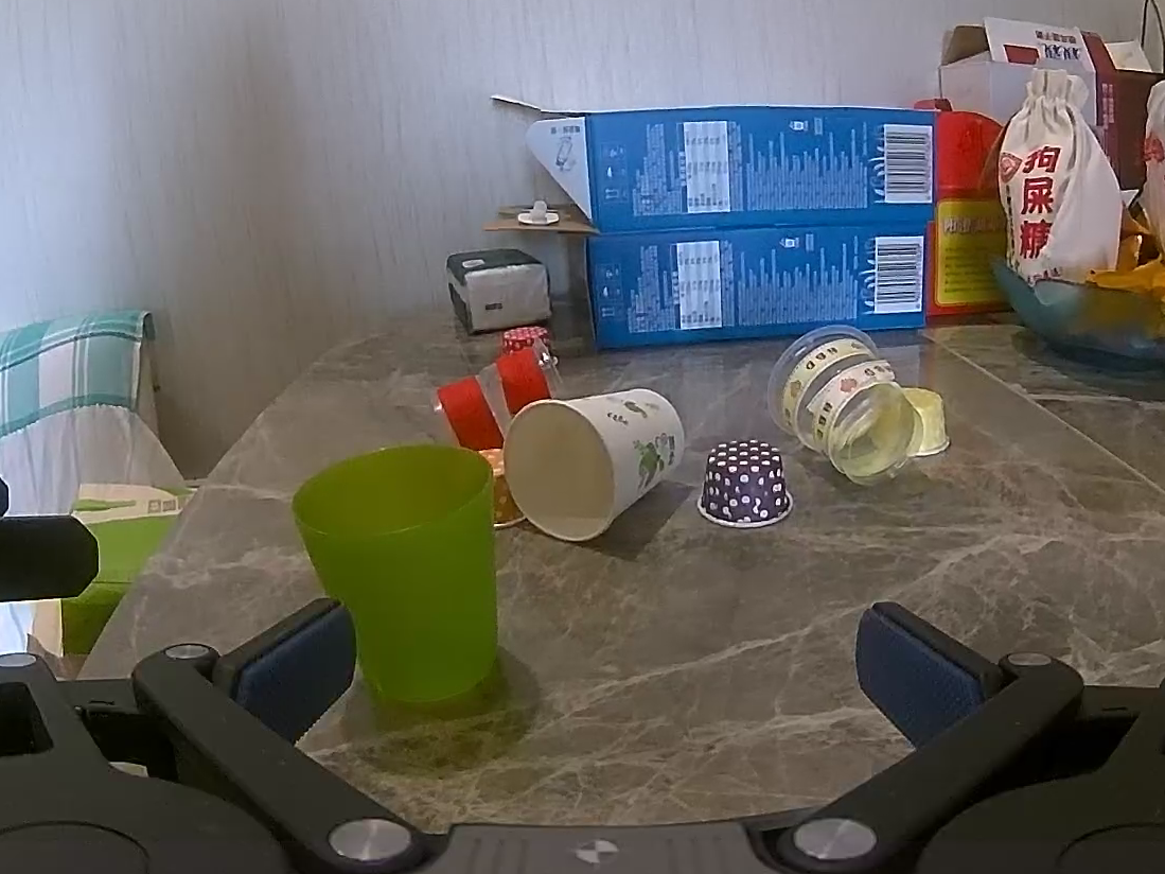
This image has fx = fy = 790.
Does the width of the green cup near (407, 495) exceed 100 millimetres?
No
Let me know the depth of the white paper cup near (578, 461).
387 millimetres
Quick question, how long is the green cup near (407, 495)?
101 millimetres
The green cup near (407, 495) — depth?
312 millimetres
